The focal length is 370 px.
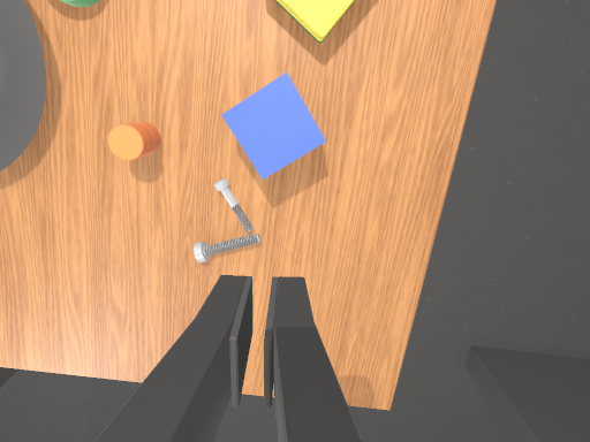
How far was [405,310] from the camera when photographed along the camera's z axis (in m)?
0.38

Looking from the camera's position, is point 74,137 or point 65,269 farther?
point 65,269

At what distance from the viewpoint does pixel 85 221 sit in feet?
1.15

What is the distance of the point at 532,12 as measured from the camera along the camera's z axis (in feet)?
3.66

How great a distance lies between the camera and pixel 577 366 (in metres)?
1.42

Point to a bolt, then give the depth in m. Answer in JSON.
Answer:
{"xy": [233, 203], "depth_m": 0.335}

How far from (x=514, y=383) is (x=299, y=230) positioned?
4.296ft

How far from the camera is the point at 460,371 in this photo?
1.51m

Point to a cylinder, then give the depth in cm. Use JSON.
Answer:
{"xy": [134, 141], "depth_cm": 28.8}

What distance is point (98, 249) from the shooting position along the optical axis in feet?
1.18

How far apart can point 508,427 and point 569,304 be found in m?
0.55

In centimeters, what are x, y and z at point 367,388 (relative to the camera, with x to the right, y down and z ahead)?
(7.9, 18.3, 40.7)

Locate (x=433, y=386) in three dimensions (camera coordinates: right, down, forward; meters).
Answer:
(0.570, 0.679, 1.530)

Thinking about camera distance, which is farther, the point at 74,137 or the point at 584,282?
the point at 584,282

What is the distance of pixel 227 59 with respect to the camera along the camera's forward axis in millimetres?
308

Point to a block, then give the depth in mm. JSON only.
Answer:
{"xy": [274, 127], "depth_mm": 270}

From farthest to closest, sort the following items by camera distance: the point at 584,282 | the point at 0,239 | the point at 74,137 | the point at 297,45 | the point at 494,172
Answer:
the point at 584,282
the point at 494,172
the point at 0,239
the point at 74,137
the point at 297,45

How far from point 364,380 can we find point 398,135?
0.854ft

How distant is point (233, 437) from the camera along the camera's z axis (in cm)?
162.2

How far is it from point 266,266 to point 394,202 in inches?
5.36
